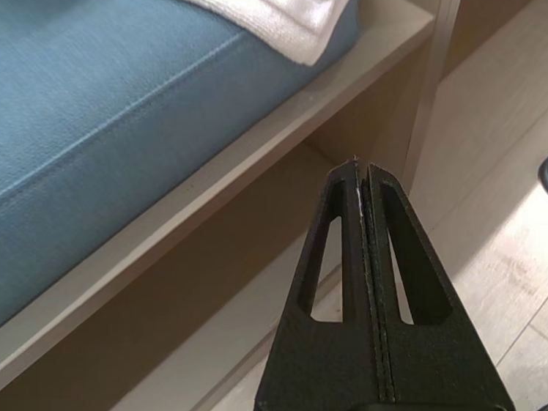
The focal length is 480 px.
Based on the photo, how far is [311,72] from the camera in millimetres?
374

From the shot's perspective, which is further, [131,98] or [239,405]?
[239,405]

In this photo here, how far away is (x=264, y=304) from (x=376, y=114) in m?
0.30

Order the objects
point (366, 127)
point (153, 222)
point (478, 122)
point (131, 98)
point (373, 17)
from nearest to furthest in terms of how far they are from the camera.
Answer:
1. point (131, 98)
2. point (153, 222)
3. point (373, 17)
4. point (366, 127)
5. point (478, 122)

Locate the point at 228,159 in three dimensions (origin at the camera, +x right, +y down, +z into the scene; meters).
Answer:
(-0.032, -0.035, 0.357)

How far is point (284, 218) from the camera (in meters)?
0.72

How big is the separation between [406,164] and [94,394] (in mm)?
499

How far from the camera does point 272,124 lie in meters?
0.37

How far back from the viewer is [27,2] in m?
0.31

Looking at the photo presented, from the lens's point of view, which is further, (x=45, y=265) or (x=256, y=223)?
(x=256, y=223)

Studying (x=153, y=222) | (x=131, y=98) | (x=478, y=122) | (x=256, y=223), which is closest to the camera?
(x=131, y=98)

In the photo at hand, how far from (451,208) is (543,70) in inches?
15.43

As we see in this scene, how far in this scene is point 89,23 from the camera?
296 millimetres

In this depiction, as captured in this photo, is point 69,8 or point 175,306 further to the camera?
point 175,306

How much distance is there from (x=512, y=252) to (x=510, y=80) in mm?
380

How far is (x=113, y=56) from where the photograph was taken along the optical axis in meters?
0.29

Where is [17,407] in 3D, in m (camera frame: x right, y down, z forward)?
(-0.320, 0.253, 0.629)

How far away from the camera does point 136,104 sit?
11.23 inches

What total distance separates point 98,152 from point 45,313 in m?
0.11

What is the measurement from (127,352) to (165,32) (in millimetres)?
481

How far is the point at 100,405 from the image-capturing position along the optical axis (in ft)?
2.04

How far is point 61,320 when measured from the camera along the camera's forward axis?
31.1 cm

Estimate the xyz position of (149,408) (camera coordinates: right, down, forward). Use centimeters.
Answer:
(-15.3, 25.3, 61.3)
